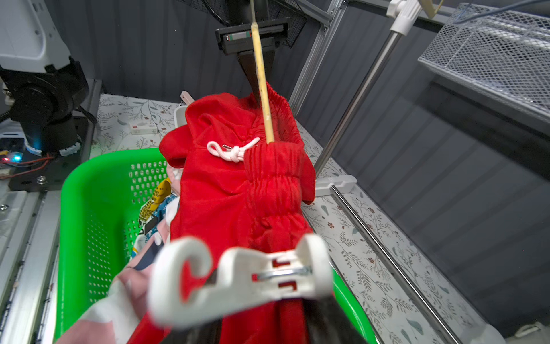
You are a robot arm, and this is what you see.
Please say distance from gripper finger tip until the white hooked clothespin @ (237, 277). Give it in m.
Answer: 0.036 m
